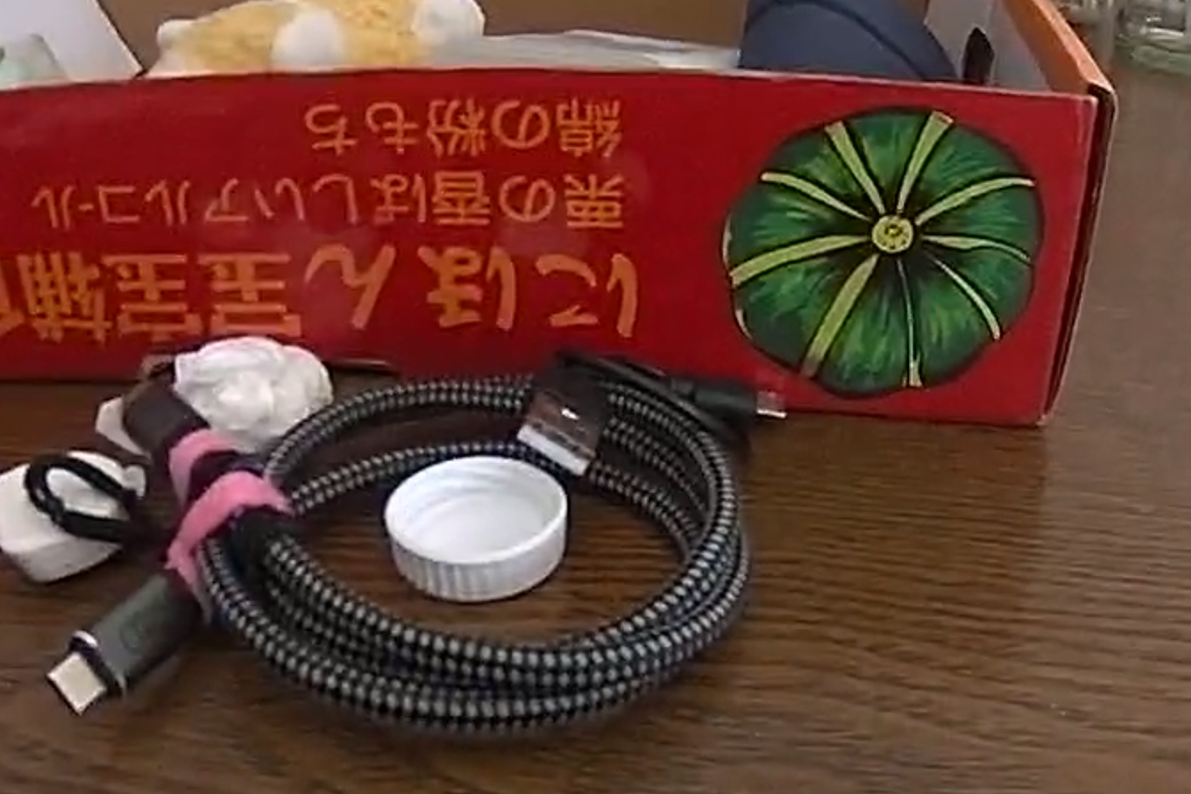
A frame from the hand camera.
**Question:** If this photo were turned upside down, which would then appear higher in it: the white bottle cap at [472, 529] or the yellow plush?
**Answer:** The white bottle cap.

**Question:** Compared with the spot now at the image centre, does the yellow plush slip out of the picture earlier or later when the camera turns left?
**Answer:** Later.

**Question:** In OpenGL-style texture coordinates with v = 0 at the bottom of the image, which has the smaller v, the yellow plush or the white bottle cap at [472, 529]?
**Answer:** The white bottle cap.

